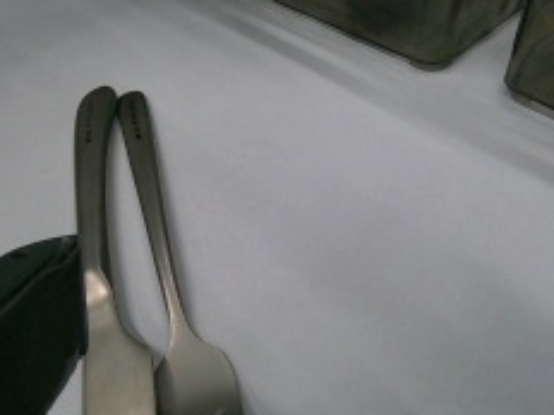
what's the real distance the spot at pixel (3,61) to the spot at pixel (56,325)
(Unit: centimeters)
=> about 24.7 centimeters
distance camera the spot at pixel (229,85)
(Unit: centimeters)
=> about 23.3 centimeters
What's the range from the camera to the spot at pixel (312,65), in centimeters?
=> about 23.5 centimeters
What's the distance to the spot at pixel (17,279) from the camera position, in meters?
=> about 0.071 meters
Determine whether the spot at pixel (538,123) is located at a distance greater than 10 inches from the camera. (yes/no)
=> no
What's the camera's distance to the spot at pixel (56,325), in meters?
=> about 0.077 meters
